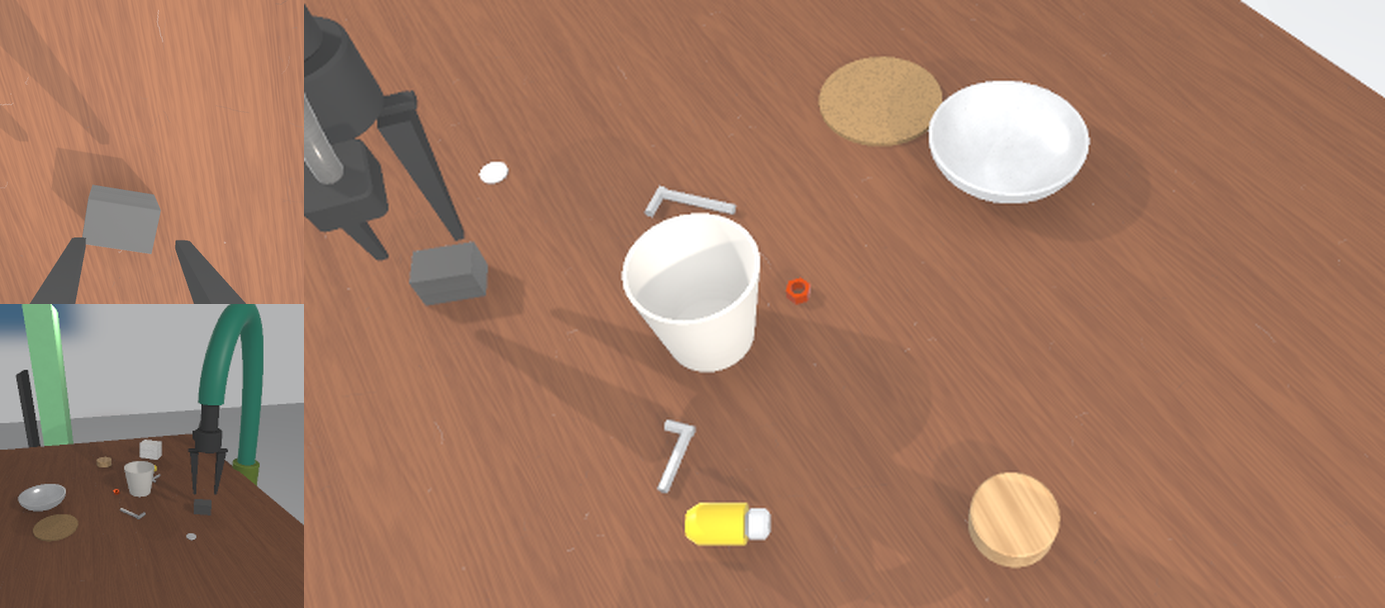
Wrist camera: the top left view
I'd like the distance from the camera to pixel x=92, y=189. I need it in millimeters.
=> 163 millimeters
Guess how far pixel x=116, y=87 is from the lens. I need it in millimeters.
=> 164 millimeters
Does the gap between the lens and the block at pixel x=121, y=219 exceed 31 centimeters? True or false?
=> false
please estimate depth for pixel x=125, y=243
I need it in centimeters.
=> 15.3 centimeters
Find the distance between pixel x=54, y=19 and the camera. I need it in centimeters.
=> 15.2 centimeters
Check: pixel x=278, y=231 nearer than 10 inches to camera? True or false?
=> true
